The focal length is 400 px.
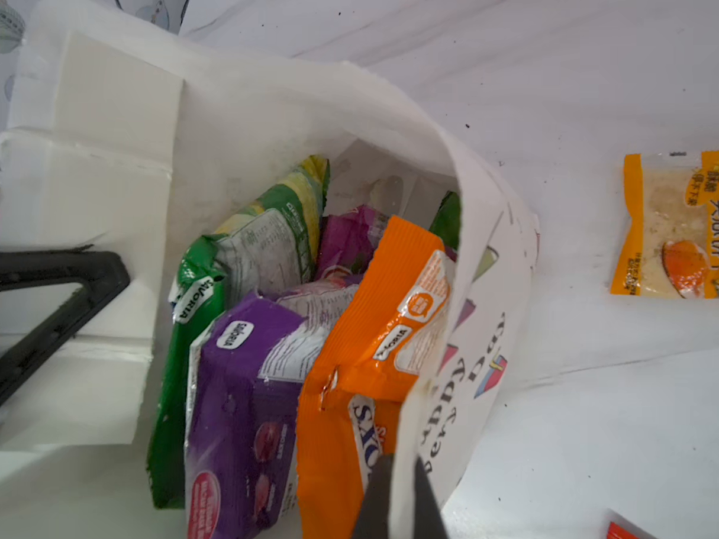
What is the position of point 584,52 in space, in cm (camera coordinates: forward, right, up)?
(30.6, 18.7, 16.8)

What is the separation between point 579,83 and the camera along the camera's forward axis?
30.6 centimetres

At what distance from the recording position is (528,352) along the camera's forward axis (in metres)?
0.30

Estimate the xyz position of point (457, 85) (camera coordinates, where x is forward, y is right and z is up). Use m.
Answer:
(0.357, 0.092, 0.162)

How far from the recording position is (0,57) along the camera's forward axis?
0.48 meters

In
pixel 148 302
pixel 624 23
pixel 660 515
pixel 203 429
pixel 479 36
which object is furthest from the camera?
pixel 479 36

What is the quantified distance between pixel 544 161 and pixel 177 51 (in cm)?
26.8

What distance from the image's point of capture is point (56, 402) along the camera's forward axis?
179mm

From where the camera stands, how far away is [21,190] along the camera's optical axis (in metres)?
0.16

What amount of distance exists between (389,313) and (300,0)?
45.6 centimetres

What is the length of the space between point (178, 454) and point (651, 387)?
0.29 meters

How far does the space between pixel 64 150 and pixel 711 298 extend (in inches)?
14.58

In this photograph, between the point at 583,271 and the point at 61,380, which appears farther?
the point at 583,271

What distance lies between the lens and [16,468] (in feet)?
0.56

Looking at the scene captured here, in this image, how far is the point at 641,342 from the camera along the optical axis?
0.27 meters

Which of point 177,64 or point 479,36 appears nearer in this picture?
point 177,64

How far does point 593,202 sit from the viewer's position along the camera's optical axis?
11.49 inches

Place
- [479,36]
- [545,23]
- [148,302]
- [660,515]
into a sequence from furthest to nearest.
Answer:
1. [479,36]
2. [545,23]
3. [660,515]
4. [148,302]

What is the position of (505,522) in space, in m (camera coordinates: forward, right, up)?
(0.299, 0.111, -0.178)

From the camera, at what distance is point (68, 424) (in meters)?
0.18

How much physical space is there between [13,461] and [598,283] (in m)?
0.34

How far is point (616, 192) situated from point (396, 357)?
24.1cm

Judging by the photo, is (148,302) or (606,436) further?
(606,436)
